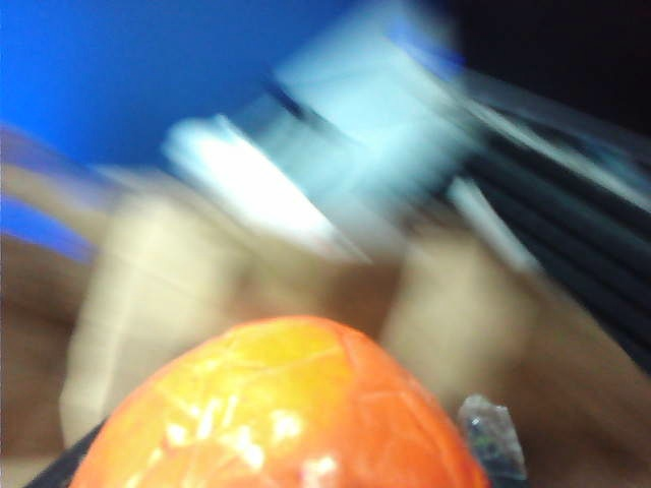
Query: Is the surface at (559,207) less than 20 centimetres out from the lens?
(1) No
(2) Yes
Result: 1
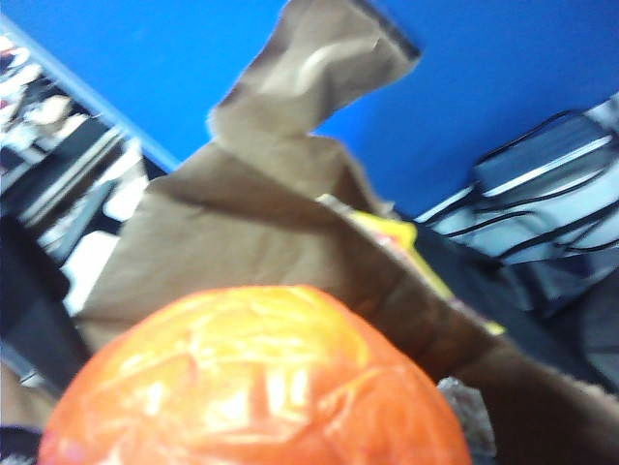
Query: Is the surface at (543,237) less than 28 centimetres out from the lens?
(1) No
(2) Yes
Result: 1
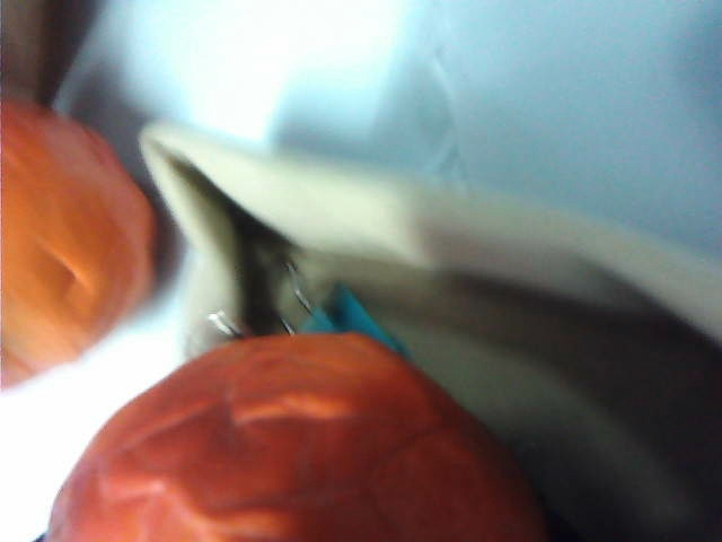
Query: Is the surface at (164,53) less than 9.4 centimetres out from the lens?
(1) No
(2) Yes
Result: 1
